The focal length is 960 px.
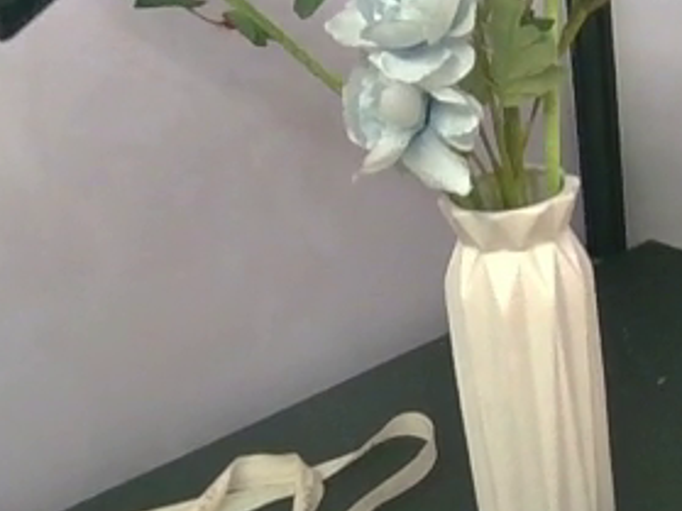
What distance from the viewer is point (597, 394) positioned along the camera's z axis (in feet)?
1.75

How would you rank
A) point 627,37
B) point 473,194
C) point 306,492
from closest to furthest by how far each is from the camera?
point 473,194 → point 306,492 → point 627,37

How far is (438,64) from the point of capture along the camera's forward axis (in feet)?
1.34

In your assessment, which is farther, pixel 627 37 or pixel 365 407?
pixel 627 37

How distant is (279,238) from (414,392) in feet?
0.58

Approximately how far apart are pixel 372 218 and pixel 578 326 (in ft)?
1.27

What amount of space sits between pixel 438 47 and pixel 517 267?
0.13m

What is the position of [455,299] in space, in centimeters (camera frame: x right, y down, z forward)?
(6.1, 2.4, 51.6)

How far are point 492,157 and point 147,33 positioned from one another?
14.17 inches

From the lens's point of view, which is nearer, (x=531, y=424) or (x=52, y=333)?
(x=531, y=424)

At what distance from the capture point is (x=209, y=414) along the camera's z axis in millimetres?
841

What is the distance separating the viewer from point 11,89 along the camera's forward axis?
68.8 centimetres

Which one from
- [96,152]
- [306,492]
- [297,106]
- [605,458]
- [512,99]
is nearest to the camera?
[512,99]

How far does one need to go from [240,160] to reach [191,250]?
3.34 inches

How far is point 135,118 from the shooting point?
740mm

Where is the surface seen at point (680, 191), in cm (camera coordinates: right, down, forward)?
(31.7, -5.9, 90.6)

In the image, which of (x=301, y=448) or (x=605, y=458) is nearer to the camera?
(x=605, y=458)

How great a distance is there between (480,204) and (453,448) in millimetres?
269

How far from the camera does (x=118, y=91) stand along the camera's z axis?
2.386 feet

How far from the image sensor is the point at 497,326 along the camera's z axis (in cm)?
49.6

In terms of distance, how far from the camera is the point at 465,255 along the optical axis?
0.51 meters

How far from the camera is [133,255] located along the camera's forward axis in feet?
2.52

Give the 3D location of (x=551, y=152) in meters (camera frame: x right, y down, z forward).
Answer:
(0.103, -0.050, 0.479)
